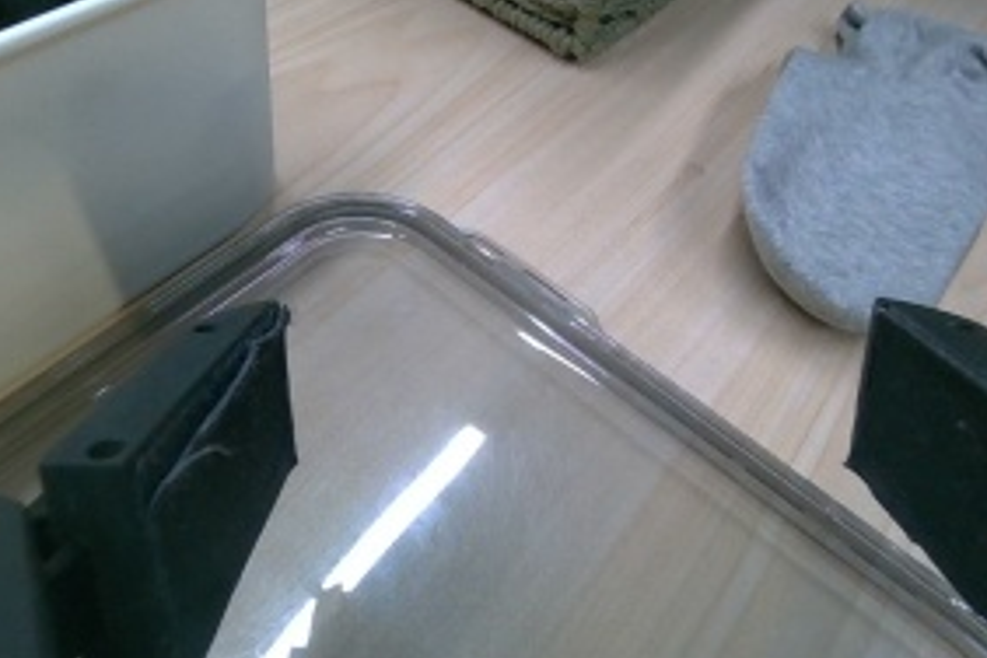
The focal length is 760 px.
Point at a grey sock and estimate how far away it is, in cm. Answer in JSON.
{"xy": [873, 162], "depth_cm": 22.9}
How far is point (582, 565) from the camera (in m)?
0.150
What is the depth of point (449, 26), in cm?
25.0
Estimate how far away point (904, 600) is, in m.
0.153
